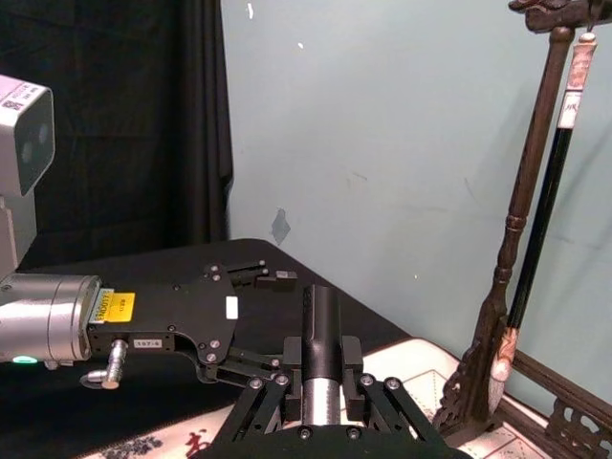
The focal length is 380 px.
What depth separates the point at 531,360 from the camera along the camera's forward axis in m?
0.270

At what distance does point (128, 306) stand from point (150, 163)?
641 millimetres

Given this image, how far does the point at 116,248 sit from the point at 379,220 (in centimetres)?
60.4

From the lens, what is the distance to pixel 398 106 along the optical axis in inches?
18.27

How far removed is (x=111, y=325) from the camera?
0.241 metres

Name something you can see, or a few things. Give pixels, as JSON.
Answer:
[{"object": "water-based marker", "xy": [320, 326]}]

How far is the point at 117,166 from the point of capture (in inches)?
30.79

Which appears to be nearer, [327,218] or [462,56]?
[462,56]

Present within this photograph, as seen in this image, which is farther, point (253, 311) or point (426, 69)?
point (253, 311)

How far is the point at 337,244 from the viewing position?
1.958ft

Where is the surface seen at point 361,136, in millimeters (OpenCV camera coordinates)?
(80, -130, 522)

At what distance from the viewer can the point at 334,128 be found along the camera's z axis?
567 millimetres

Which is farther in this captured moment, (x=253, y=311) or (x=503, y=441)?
(x=253, y=311)

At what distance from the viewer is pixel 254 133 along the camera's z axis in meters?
0.771

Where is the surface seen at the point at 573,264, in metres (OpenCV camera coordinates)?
(0.234, 0.030, 0.325)

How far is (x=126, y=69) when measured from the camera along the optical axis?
74.4 centimetres

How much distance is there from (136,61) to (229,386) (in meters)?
0.676

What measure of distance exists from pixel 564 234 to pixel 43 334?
0.404m
